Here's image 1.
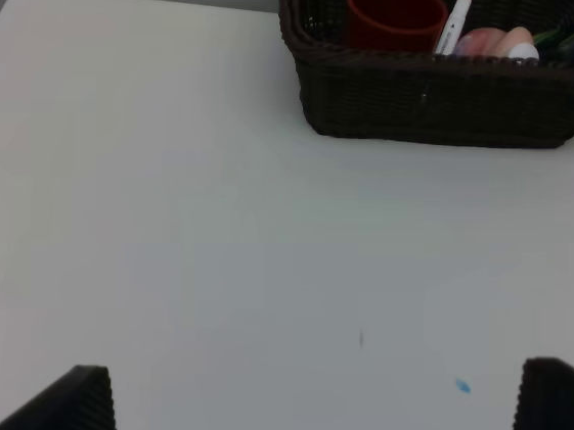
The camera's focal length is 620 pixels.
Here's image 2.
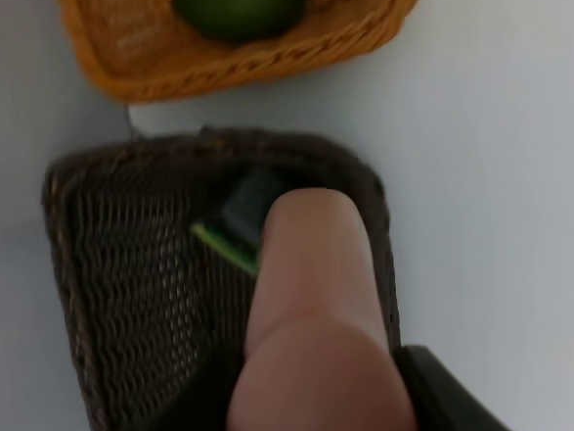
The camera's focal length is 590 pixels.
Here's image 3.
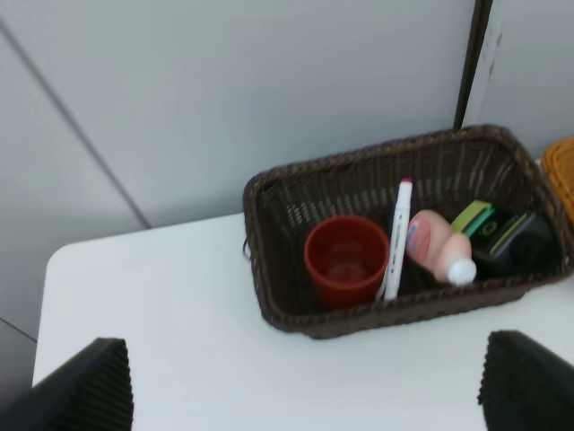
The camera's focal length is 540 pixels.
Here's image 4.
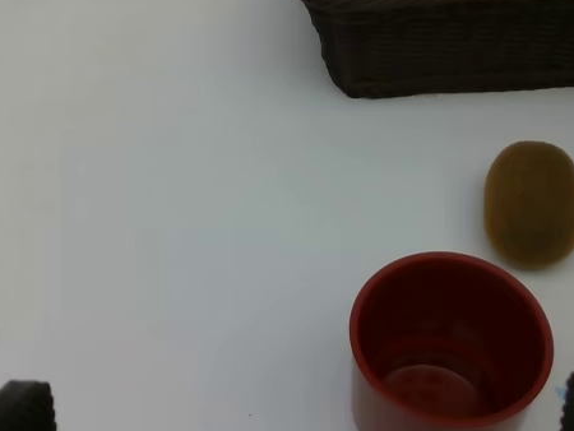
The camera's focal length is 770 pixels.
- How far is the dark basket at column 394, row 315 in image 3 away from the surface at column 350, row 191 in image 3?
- 19.0 cm
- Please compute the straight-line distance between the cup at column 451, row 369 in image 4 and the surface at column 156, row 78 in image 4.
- 31.1 cm
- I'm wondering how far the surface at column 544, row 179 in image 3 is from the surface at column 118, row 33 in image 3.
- 43.0 cm
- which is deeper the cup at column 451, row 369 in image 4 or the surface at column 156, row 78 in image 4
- the surface at column 156, row 78 in image 4
